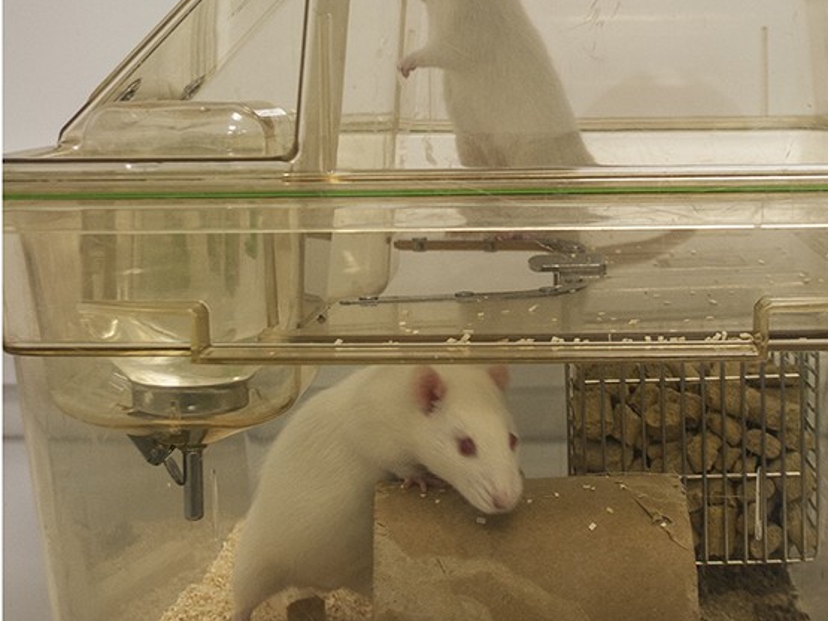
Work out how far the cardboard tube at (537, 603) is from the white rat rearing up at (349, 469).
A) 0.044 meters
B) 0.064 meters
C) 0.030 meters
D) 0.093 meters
D)
